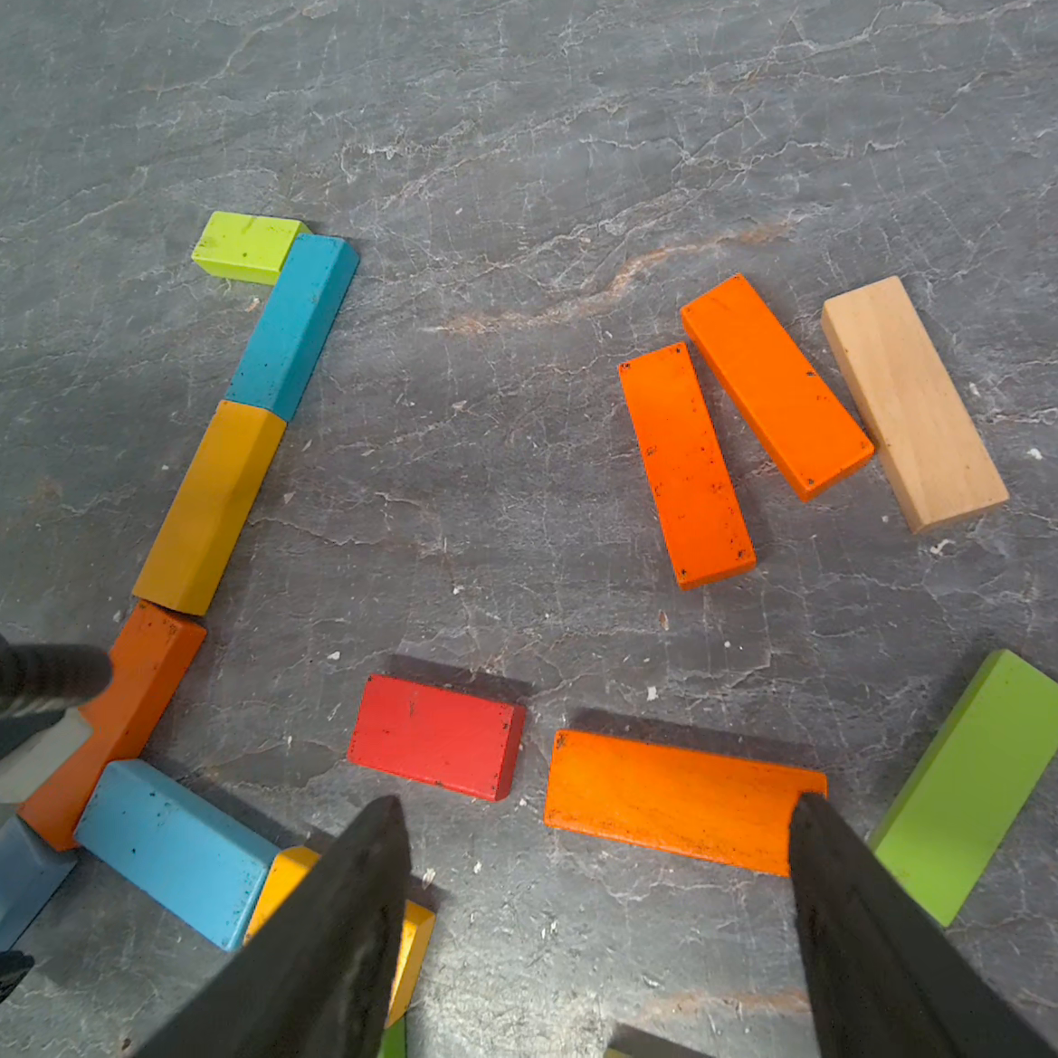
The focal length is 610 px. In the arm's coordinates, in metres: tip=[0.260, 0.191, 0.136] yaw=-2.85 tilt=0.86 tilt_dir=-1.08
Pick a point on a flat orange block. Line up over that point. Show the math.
Flat orange block: pixel (677, 813)
Where the gripper would land: (677, 800)
Offset right in the image ≈ -0.001 m
Offset up in the image ≈ -0.004 m
Image right, in the arm's axes = (cos(yaw), sin(yaw)) = (cos(-2.85), sin(-2.85)) = (-0.958, -0.287)
Image up, in the arm's axes = (-sin(yaw), cos(yaw)) = (0.287, -0.958)
Move = offset right × image right + offset up × image up = -0.001 × (-0.958, -0.287) + (-0.004) × (0.287, -0.958) = (0.000, 0.004) m
New position = tip + move = (0.260, 0.191) + (0.000, 0.004) = (0.260, 0.195) m
Length of the move = √(0.000² + 0.004²) = 0.004 m
Lined up already (within 0.02 m)? 0.004 < 0.02, so yes
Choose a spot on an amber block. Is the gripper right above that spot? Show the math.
Amber block: pixel (209, 508)
Where the gripper would land: (677, 800)
Offset right in the image ≈ -0.207 m
Offset up in the image ≈ 0.108 m
Image right, in the arm's axes = (cos(yaw), sin(yaw)) = (cos(-2.85), sin(-2.85)) = (-0.958, -0.287)
Image up, in the arm's axes = (-sin(yaw), cos(yaw)) = (0.287, -0.958)
Move = offset right × image right + offset up × image up = -0.207 × (-0.958, -0.287) + 0.108 × (0.287, -0.958) = (0.229, -0.044) m
New position = tip + move = (0.260, 0.191) + (0.229, -0.044) = (0.489, 0.147) m
Length of the move = √(0.229² + (-0.044)²) = 0.233 m
Lined up (within 0.02 m)? 0.233 ≥ 0.02, so no
